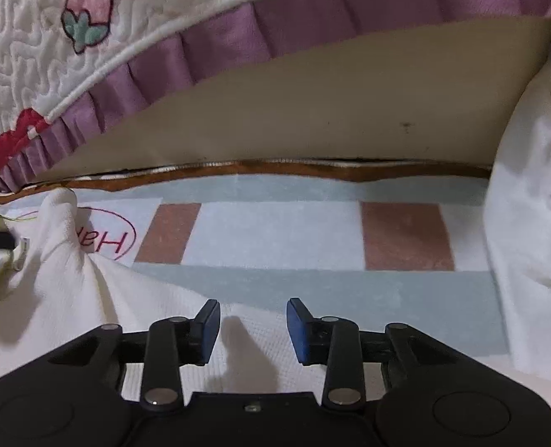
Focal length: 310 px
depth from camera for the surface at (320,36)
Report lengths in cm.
18.5 centimetres
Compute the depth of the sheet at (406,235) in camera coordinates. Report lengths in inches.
9.0 inches
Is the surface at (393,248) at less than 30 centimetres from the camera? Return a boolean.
True
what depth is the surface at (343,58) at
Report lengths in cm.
21.1 centimetres
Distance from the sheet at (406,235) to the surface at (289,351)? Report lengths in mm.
125 millimetres
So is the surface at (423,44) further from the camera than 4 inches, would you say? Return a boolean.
True
